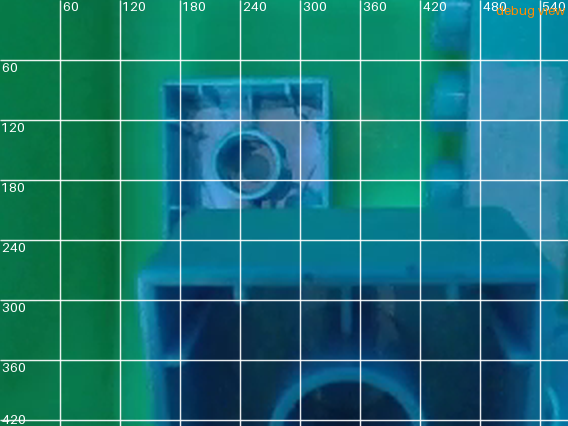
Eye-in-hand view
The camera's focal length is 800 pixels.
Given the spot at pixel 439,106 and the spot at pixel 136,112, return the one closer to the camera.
spot at pixel 439,106
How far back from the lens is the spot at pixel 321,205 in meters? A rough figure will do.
0.15
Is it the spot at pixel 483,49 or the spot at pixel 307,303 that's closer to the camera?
spot at pixel 307,303
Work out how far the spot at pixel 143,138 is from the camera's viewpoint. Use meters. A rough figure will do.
0.17
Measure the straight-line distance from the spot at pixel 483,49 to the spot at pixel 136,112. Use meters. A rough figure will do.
0.08
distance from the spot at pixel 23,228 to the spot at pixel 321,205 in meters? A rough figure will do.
0.05
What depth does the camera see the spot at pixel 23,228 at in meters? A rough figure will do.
0.13
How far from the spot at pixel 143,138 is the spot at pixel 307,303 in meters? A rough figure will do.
0.11
